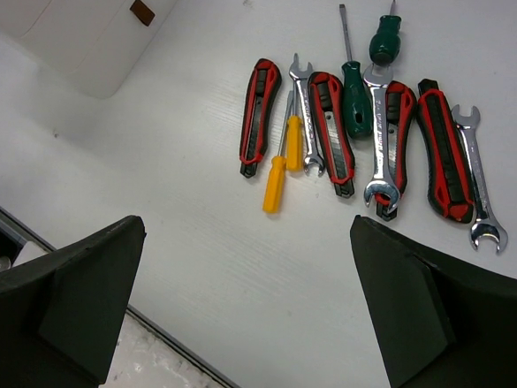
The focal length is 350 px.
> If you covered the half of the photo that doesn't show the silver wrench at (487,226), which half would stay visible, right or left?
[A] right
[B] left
A
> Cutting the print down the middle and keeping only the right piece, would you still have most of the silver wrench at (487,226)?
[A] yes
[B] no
A
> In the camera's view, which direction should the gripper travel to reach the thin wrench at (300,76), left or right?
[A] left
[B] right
B
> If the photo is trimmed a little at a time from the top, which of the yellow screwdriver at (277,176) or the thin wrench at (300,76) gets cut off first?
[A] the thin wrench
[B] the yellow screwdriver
A
